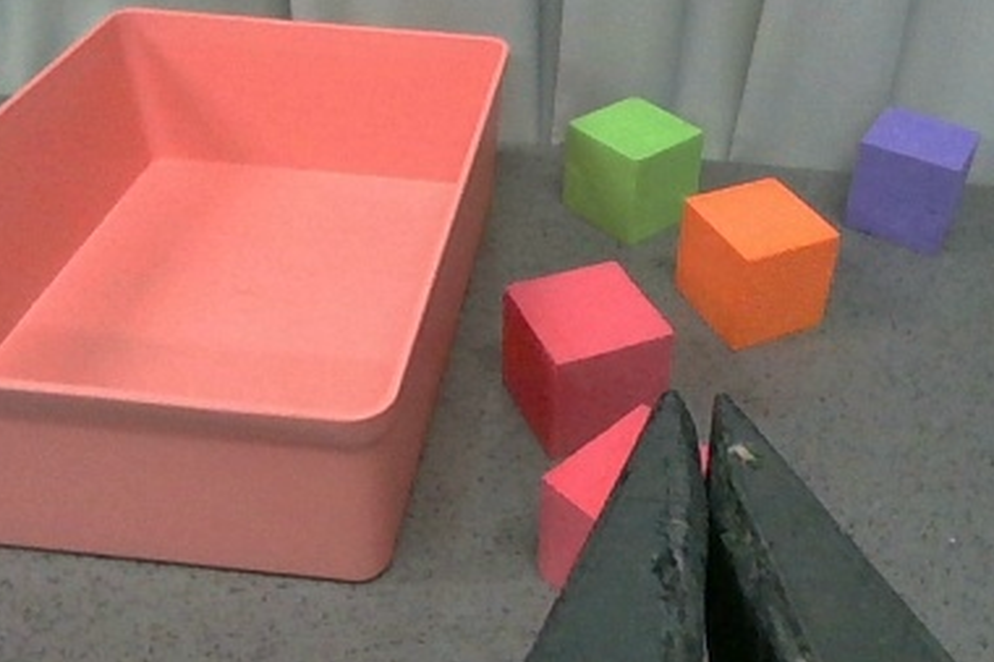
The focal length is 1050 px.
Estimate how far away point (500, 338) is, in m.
0.552
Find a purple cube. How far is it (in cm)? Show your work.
Location: (914, 158)
Opposite edges: (889, 239), (928, 117)
Apparent size = sqrt((928 - 889)**2 + (239 - 117)**2) = 128 px
True size ~ 7.9 cm
Depth = focal length * true size / apparent size = 1050 * 7.9 / 128 = 64.8 cm
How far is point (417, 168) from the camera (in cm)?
67.1
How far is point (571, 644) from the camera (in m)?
0.067
